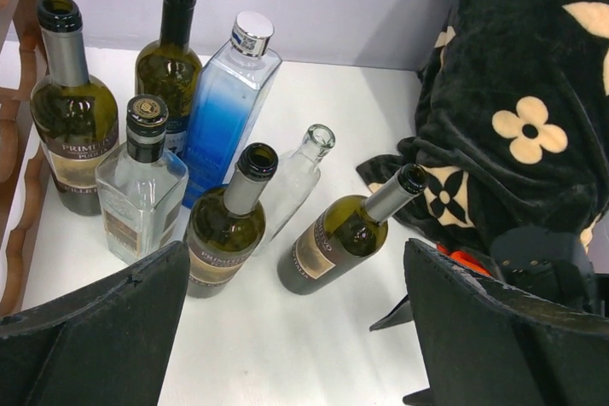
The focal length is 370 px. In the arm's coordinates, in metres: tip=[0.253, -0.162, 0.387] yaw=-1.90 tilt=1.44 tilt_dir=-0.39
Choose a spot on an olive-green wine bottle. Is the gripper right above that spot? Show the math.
Olive-green wine bottle: at (74, 109)
Spot straight below the gripper: (183, 368)
Offset right in the picture: about -0.149 m
Offset up in the picture: about 0.186 m
Picture right, in the arm's axes = (cos(yaw), sin(yaw)) = (cos(-1.90), sin(-1.90)) = (-0.323, -0.946)
Picture up, in the arm's axes = (-sin(yaw), cos(yaw)) = (0.946, -0.323)
Move = offset right * picture right + offset up * picture up = -0.149 * (-0.323, -0.946) + 0.186 * (0.946, -0.323) = (0.224, 0.081) m
Target = tip + move = (0.253, -0.162) + (0.224, 0.081) = (0.477, -0.081) m
Distance to move = sqrt(0.224^2 + 0.081^2) = 0.238 m
Lined up (within 0.02 m)? 0.238 >= 0.02, so no
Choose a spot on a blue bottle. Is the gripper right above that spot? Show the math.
Blue bottle: at (237, 75)
Spot straight below the gripper: (183, 368)
Offset right in the picture: about -0.017 m, ignoring height (the point only appears right of the landing spot because of the viewpoint)
Offset up in the picture: about 0.207 m
Picture right, in the arm's axes = (cos(yaw), sin(yaw)) = (cos(-1.90), sin(-1.90)) = (-0.323, -0.946)
Picture up, in the arm's axes = (-sin(yaw), cos(yaw)) = (0.946, -0.323)
Move = offset right * picture right + offset up * picture up = -0.017 * (-0.323, -0.946) + 0.207 * (0.946, -0.323) = (0.201, -0.051) m
Target = tip + move = (0.253, -0.162) + (0.201, -0.051) = (0.454, -0.213) m
Distance to move = sqrt(0.201^2 + (-0.051)^2) = 0.207 m
Lined up (within 0.02 m)? 0.207 >= 0.02, so no
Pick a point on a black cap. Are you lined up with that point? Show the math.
Black cap: at (69, 18)
Spot straight below the gripper: (183, 368)
Offset right in the picture: about -0.146 m
Offset up in the picture: about 0.196 m
Picture right, in the arm's axes = (cos(yaw), sin(yaw)) = (cos(-1.90), sin(-1.90)) = (-0.323, -0.946)
Picture up, in the arm's axes = (-sin(yaw), cos(yaw)) = (0.946, -0.323)
Move = offset right * picture right + offset up * picture up = -0.146 * (-0.323, -0.946) + 0.196 * (0.946, -0.323) = (0.233, 0.075) m
Target = tip + move = (0.253, -0.162) + (0.233, 0.075) = (0.486, -0.087) m
Distance to move = sqrt(0.233^2 + 0.075^2) = 0.245 m
Lined up (within 0.02 m)? 0.245 >= 0.02, so no
